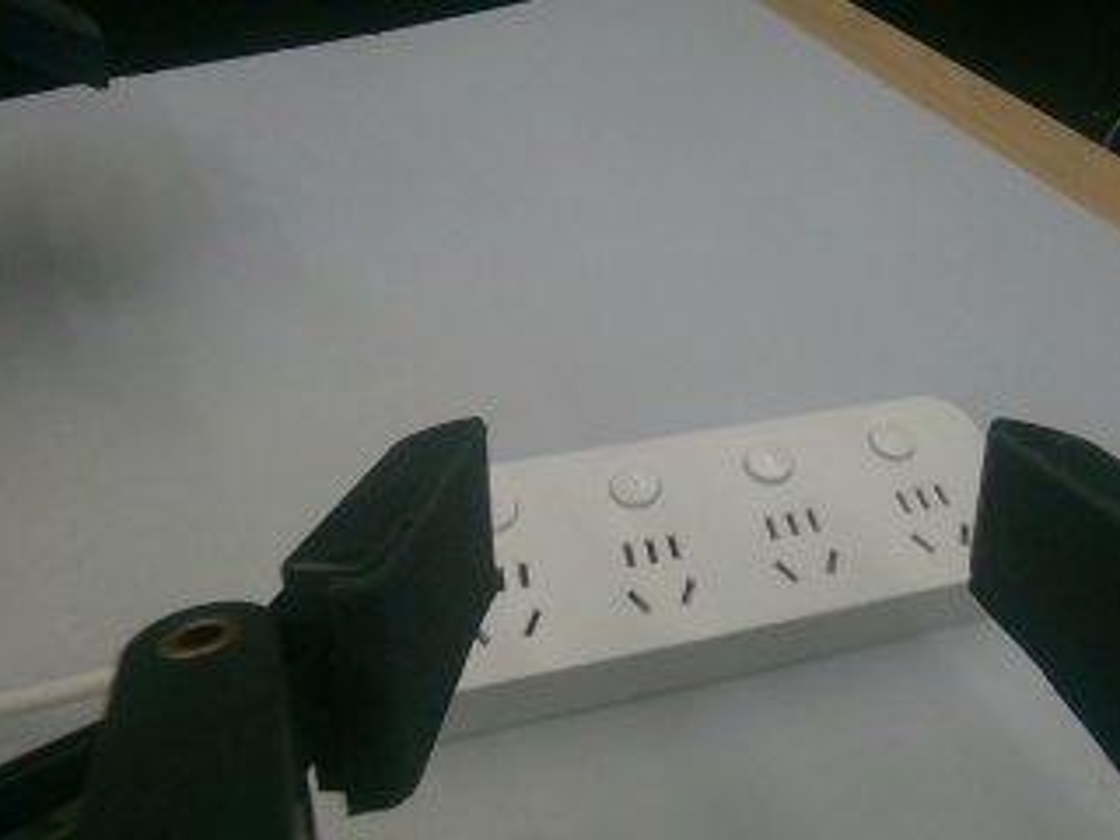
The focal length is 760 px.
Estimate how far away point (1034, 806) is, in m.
0.206
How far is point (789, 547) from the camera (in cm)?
21.5
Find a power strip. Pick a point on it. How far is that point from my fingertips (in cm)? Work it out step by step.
Where the fingertips would meet: pixel (710, 463), depth ~ 11.2 cm
Power strip: pixel (715, 554), depth ~ 21.3 cm
Forward = object depth - fingertip depth = 21.3 - 11.2 = 10.1 cm
Right of the fingertips ~ 1.0 cm
Down from the fingertips ~ 3.1 cm
Straight-line distance = sqrt(forward**2 + right**2 + down**2) = sqrt(10.1**2 + 1.0**2 + 3.1**2) = 10.6 cm
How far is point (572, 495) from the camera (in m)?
0.223
